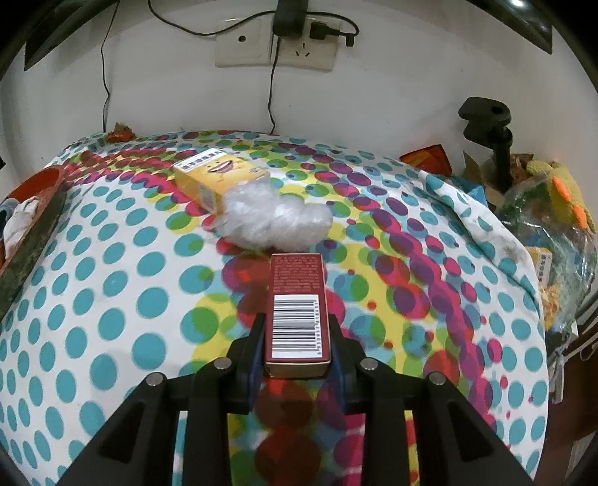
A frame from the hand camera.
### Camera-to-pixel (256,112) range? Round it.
30 cm

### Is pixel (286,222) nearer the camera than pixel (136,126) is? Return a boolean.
True

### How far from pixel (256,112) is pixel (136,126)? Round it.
25 cm

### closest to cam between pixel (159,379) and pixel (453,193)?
Pixel (159,379)

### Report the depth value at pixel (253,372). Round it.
7 cm

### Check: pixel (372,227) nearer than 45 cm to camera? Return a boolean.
True

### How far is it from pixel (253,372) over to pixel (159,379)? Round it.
3 cm

